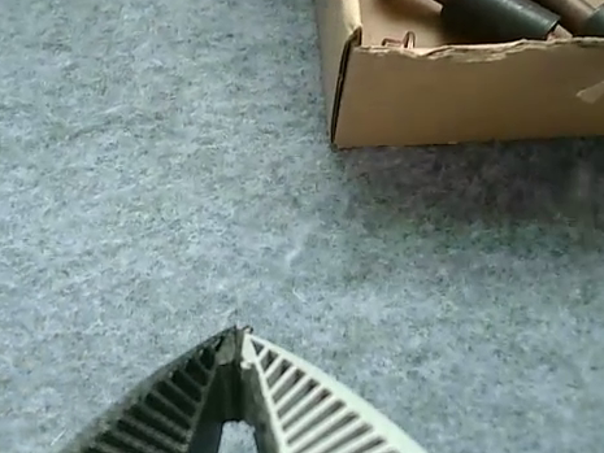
How far off is the surface at [266, 366] from the surface at [177, 116]? Use a full sentence.
Measured in 3D, the distance from the surface at [177, 116] to the surface at [266, 366] is 11 cm.
From the camera's point of view, which is nearer: the surface at [188, 383] or the surface at [430, 378]? Use a full sentence.
The surface at [188, 383] and the surface at [430, 378] differ in depth, and the closer of them is the surface at [188, 383].
please estimate depth for the surface at [266, 366]
Use a full sentence.
In camera coordinates, the surface at [266, 366] has a depth of 12 cm.
Which one is deeper in the image, the surface at [237, 441] or the surface at [379, 419]? Use a full sentence.
Of the surface at [379, 419] and the surface at [237, 441], the more remote from the camera is the surface at [237, 441].
At what distance from the camera does the surface at [409, 120] appear? Use a full sentence.
The surface at [409, 120] has a depth from the camera of 18 cm.
is the surface at [177, 116] closer than 40 cm to the camera
Yes
Based on this photo, what's the distance between the surface at [379, 419] and the surface at [430, 378]? Use a full sentence.
The Euclidean distance from the surface at [379, 419] to the surface at [430, 378] measures 7 cm.
